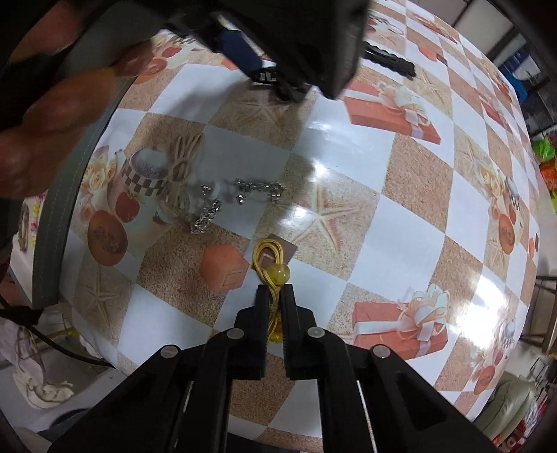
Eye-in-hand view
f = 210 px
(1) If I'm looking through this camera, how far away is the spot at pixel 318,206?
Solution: About 0.131 m
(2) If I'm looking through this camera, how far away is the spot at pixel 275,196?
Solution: About 0.131 m
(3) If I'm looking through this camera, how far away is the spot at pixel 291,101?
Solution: About 0.137 m
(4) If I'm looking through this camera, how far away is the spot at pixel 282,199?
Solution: About 0.131 m
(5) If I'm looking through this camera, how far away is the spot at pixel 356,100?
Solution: About 0.136 m
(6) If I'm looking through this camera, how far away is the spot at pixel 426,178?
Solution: About 0.132 m
